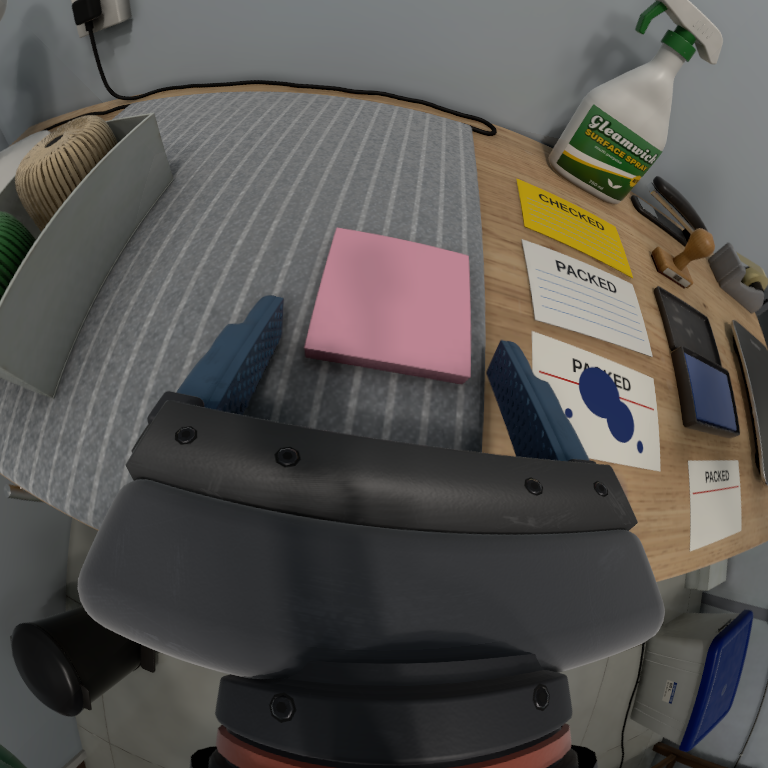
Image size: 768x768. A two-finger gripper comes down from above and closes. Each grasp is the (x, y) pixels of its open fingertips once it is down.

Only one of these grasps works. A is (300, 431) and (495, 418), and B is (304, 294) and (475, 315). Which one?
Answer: B

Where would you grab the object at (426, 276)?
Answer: [[307, 286], [477, 319]]

